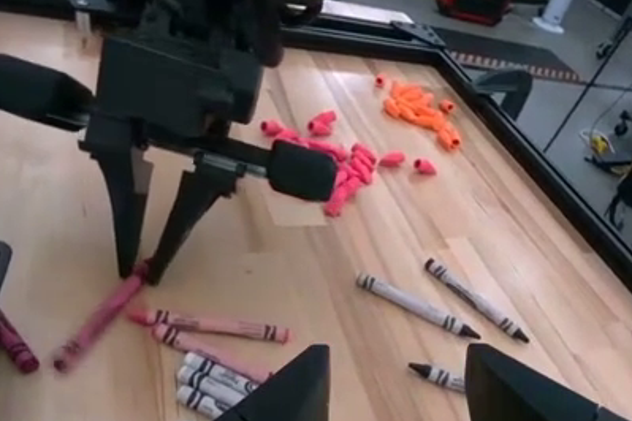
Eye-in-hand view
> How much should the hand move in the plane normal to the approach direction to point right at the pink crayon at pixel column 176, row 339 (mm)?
Shift 108mm left and 76mm down.
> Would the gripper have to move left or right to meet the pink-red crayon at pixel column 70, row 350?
That's left.
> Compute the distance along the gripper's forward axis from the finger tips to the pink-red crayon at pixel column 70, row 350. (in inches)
5.3in from the fingertips.
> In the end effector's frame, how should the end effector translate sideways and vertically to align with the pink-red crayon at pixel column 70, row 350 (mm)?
Go 157mm left and 73mm down.
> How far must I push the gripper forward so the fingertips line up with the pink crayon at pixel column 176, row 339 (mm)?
About 152mm along the axis.
